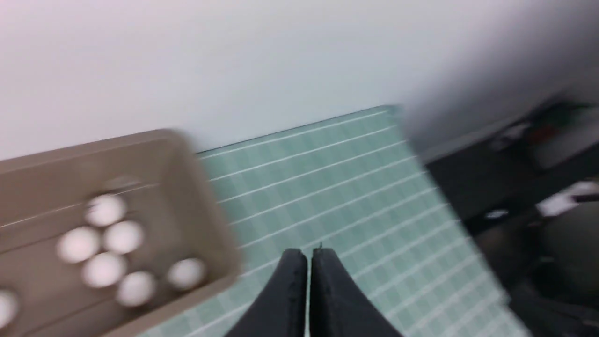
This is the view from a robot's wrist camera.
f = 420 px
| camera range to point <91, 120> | 42.1 cm |
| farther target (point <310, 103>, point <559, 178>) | point <559, 178> |
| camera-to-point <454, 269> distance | 73.3 cm |
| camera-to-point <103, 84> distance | 38.1 cm |
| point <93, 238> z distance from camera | 48.9 cm |
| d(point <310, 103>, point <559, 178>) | 75.8 cm |
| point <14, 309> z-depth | 44.4 cm |
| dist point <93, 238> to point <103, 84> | 19.8 cm |
